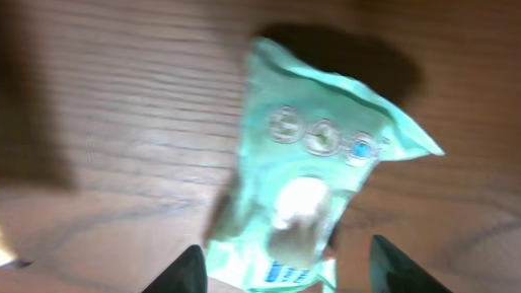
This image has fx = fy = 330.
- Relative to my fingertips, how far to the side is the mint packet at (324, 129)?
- Right 0.7 in
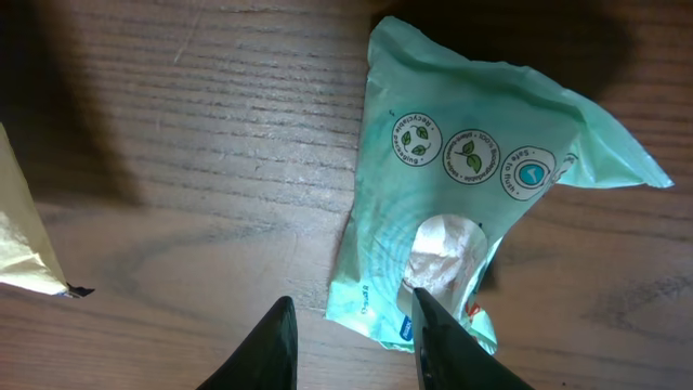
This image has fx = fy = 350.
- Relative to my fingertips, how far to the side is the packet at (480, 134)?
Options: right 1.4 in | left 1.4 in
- right 1.4 in
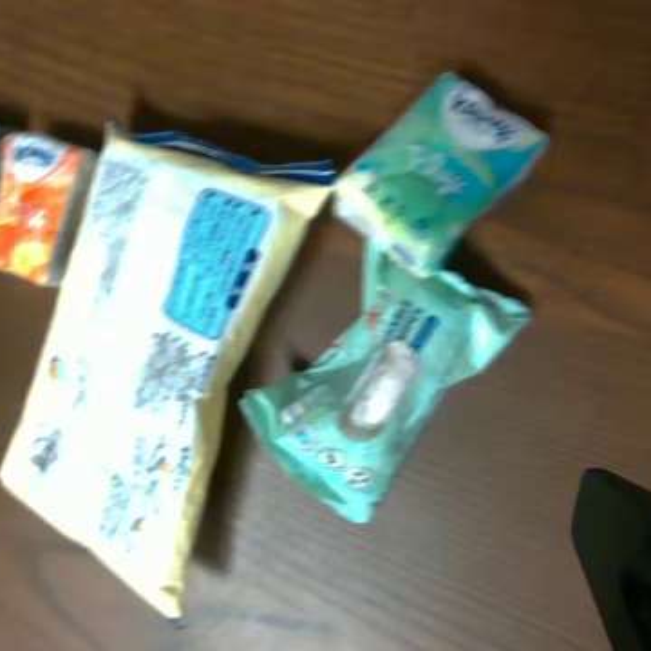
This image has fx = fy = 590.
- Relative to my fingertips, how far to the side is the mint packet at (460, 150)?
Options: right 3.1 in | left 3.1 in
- right 3.1 in
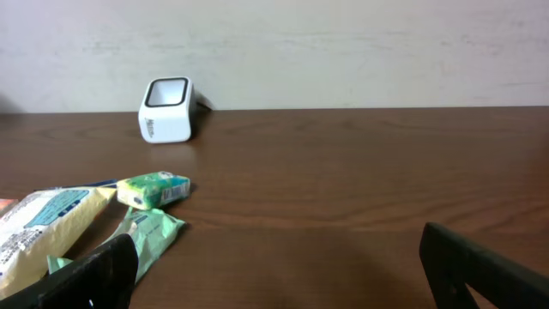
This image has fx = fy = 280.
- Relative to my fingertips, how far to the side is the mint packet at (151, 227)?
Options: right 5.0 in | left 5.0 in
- left 5.0 in
